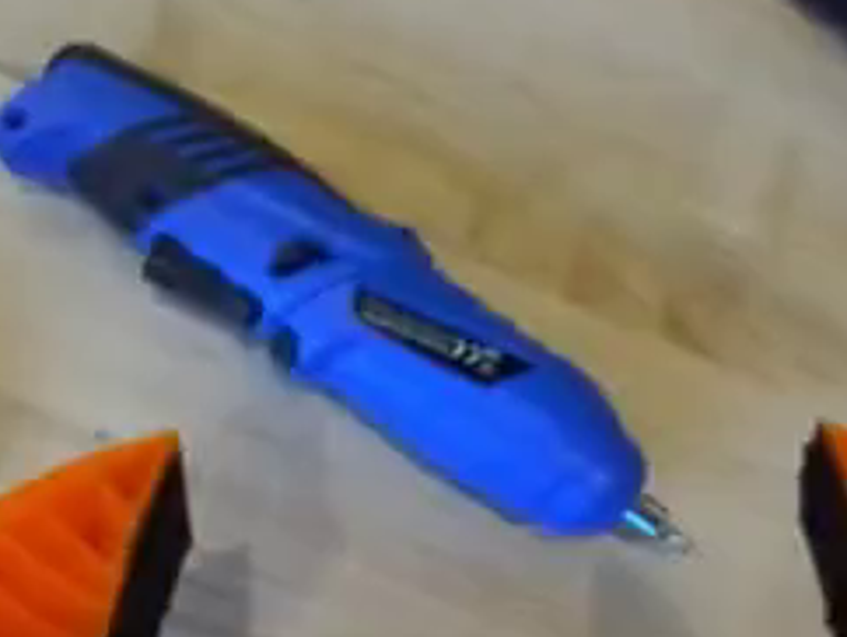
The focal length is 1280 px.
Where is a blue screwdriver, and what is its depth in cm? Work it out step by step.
Pixel: (327, 295)
Opposite edges: (25, 85), (666, 518)
Apparent size = √((666 - 25)² + (518 - 85)²) = 774 px
Real size ≈ 22.0 cm
Depth = focal length · real size / apparent size = 1280 · 22.0 / 774 = 36.4 cm
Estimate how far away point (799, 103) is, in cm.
45.1
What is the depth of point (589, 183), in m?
0.42
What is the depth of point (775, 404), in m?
0.42
